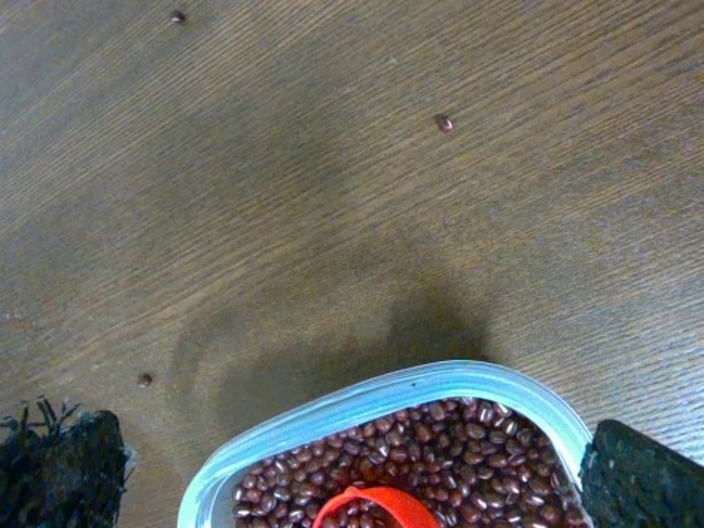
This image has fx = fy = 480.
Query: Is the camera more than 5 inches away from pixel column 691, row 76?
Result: yes
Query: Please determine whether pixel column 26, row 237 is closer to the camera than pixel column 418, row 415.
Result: no
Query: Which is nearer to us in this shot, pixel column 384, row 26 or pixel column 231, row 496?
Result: pixel column 231, row 496
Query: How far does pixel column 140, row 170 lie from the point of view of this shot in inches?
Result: about 11.1 inches
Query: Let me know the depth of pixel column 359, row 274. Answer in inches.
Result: about 9.6 inches
